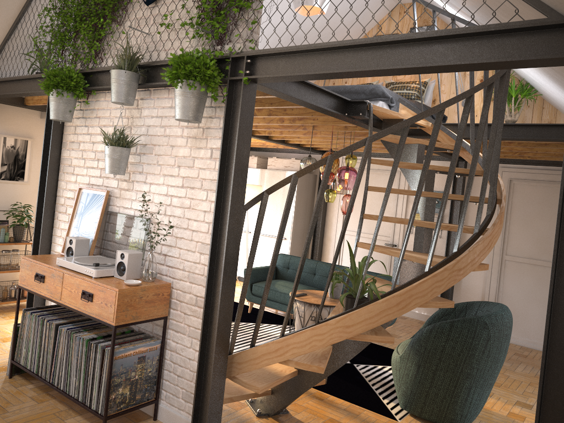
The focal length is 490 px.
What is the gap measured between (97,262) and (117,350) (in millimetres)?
674

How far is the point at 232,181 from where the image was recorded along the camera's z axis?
302cm

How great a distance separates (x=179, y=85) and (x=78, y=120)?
1.63 meters

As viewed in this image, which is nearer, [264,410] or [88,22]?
[264,410]

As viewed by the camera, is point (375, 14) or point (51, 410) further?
point (375, 14)

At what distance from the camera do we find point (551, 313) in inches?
78.8

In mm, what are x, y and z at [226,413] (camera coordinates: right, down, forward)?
(-413, 1647, 3602)

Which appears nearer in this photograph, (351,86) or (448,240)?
(351,86)

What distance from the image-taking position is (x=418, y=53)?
2413 millimetres

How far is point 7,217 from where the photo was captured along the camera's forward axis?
19.3 feet

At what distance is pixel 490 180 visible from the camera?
3807 mm

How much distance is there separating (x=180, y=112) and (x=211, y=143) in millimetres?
309

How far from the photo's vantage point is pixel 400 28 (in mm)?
7588

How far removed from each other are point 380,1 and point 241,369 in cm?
610

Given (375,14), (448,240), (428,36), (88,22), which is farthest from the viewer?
(375,14)

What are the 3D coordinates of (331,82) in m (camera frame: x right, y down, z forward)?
(0.84, -1.83, 8.28)

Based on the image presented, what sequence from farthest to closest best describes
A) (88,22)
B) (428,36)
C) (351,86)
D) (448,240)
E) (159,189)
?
1. (448,240)
2. (351,86)
3. (88,22)
4. (159,189)
5. (428,36)

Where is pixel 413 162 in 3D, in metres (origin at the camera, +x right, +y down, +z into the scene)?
(1.14, -0.25, 4.23)

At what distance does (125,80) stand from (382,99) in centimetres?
287

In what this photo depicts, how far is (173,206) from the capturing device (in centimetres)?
347

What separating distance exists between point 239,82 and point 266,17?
386 cm

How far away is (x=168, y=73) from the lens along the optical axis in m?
3.11

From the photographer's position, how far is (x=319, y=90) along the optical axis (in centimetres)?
379
